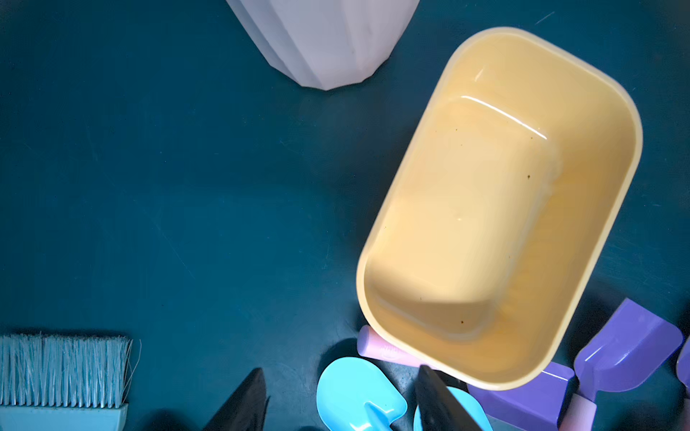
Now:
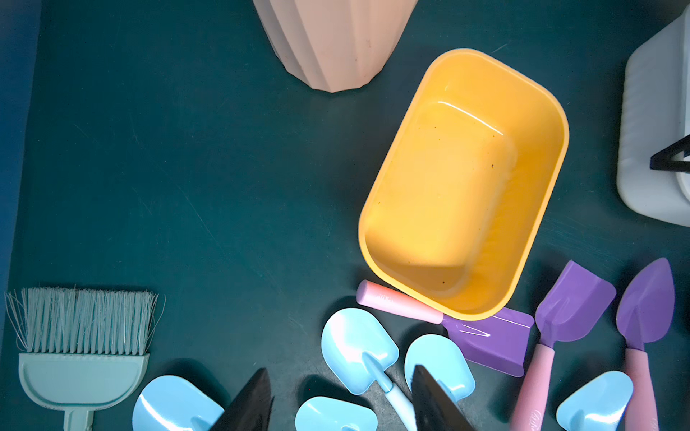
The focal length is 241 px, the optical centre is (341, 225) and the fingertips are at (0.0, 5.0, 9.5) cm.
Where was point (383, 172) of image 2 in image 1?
[393, 192]
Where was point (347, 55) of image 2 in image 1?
[341, 47]
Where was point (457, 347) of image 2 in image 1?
[477, 402]
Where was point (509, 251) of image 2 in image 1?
[551, 294]
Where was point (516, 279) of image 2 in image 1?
[558, 338]
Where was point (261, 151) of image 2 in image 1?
[242, 167]
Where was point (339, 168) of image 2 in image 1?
[337, 185]
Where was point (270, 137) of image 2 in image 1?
[253, 150]
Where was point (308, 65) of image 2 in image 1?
[293, 62]
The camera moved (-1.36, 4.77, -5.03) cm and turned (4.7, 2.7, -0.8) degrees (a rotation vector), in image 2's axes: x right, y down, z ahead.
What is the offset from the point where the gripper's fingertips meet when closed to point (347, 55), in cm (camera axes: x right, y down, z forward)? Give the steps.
In image 1: (341, 47)
Lens distortion: small, but non-square pixels can throw off triangulation
Estimated depth ≈ 23.2 cm
Right of the camera ≈ 0.5 cm
Down from the camera ≈ -15.4 cm
Offset = (right, down, depth) - fingertips = (0.5, -15.4, 23.2) - (0.0, 5.0, 9.5) = (0.5, -20.4, 13.7) cm
Between the fingers? no
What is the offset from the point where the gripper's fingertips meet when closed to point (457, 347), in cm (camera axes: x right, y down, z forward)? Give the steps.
In image 1: (477, 402)
Lens distortion: small
Without the rotation = (477, 402) rotated by (-4.7, -2.7, 0.8) degrees = (468, 431)
Parallax in y = 431 - 347 = 84 px
Pixels from centre = 431 - 225 = 206 px
Depth = (focal length · move down - pixels from centre · move ahead) / parallax = (241 · 4.77 - 206 · (-5.03)) / 84 = (1149.57 - (-1036.18)) / 84 = 2185.75 / 84 = 26.0 cm
Right of the camera ≈ 12.6 cm
Down from the camera ≈ 12.3 cm
Offset = (right, down, depth) - fingertips = (12.6, 12.3, 26.0) - (0.0, 5.0, 9.5) = (12.6, 7.3, 16.5) cm
Between the fingers? no
